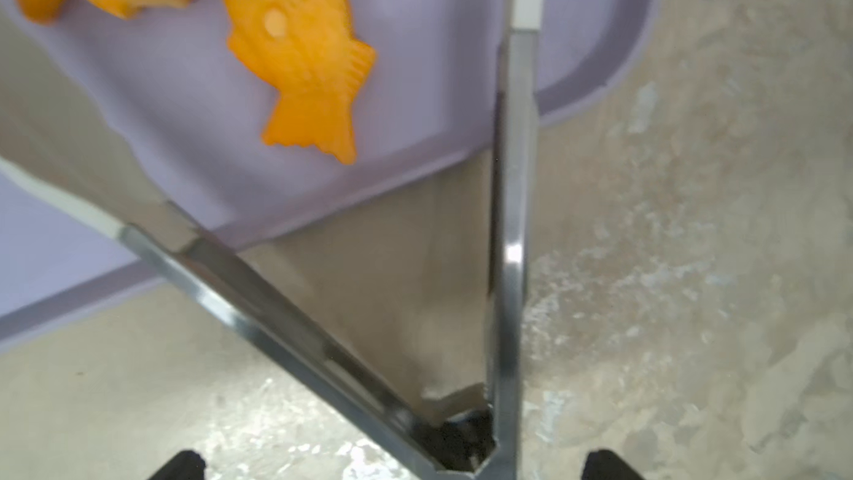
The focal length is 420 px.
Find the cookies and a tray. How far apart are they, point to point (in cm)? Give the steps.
Cookies: pixel (290, 26), depth ≈ 11.2 cm
Tray: pixel (419, 7), depth ≈ 12.9 cm
Difference in the image plane ≈ 3.8 cm
Depth difference = 12.9 − 11.2 = 1.7 cm
Distance = √(difference in the image plane² + depth difference²) = √(3.8² + 1.7²) = 4.2 cm
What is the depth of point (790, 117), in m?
0.138
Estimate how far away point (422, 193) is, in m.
0.138
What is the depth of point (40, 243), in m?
0.136
